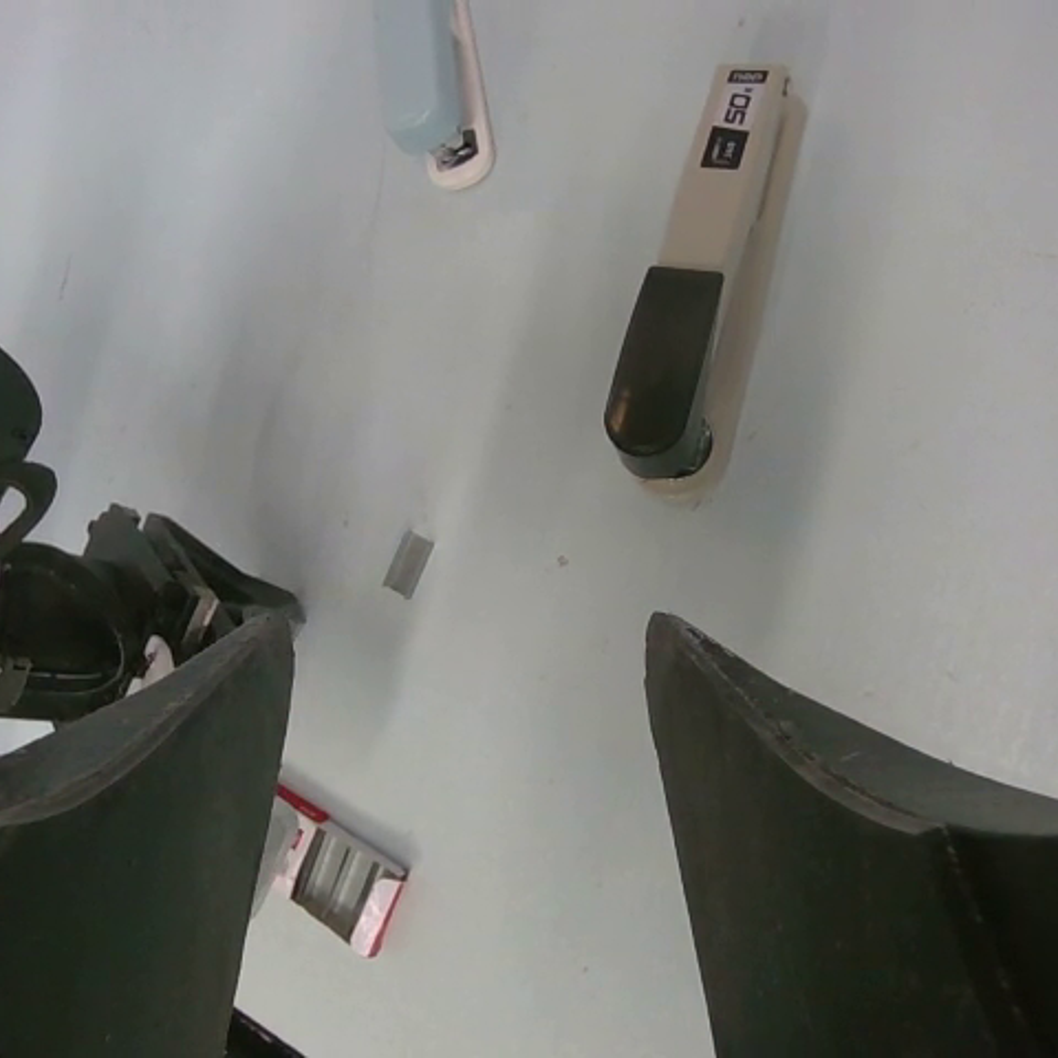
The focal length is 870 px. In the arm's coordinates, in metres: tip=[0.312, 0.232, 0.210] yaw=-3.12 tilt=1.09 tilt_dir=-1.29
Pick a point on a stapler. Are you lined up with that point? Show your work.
Stapler: pixel (691, 340)
Spot straight below the gripper: (707, 643)
Error right in the image ≈ 0.012 m
Error up in the image ≈ 0.094 m
Image right, in the arm's axes = (cos(yaw), sin(yaw)) = (cos(-3.12), sin(-3.12)) = (-1.000, -0.022)
Image up, in the arm's axes = (-sin(yaw), cos(yaw)) = (0.022, -1.000)
Move = error right × image right + error up × image up = 0.012 × (-1.000, -0.022) + 0.094 × (0.022, -1.000) = (-0.010, -0.094) m
Goal = tip + move = (0.312, 0.232) + (-0.010, -0.094) = (0.302, 0.138) m
Distance to move = √((-0.010)² + (-0.094)²) = 0.095 m
Lined up (within 0.02 m)? 0.095 ≥ 0.02, so no
